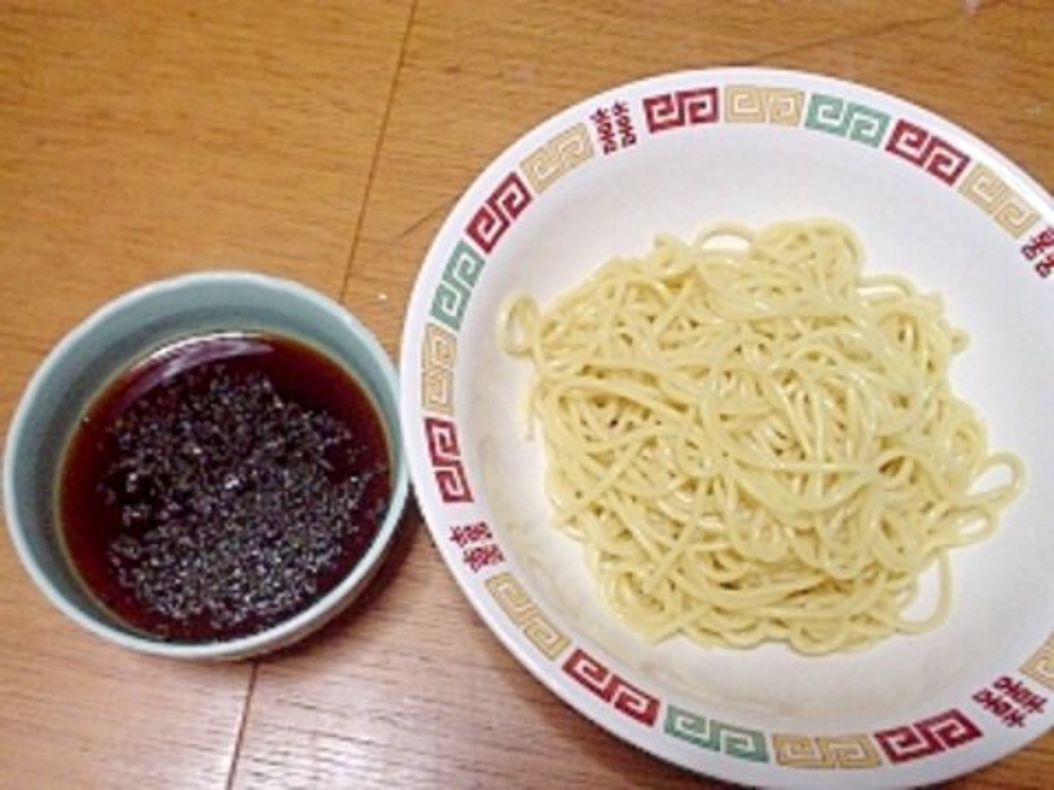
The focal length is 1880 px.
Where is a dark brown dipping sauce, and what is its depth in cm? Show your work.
Location: (222, 488)
Opposite edges: (73, 562), (372, 404)
Size in pixels = √((372 − 73)² + (562 − 404)²) = 338 px
Real size ≈ 10.3 cm
Depth = focal length × real size ÷ size in pixels = 1880 × 10.3 ÷ 338 = 57.3 cm
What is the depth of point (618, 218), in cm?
62.2
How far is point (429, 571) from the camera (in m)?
0.597
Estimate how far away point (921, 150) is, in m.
0.602
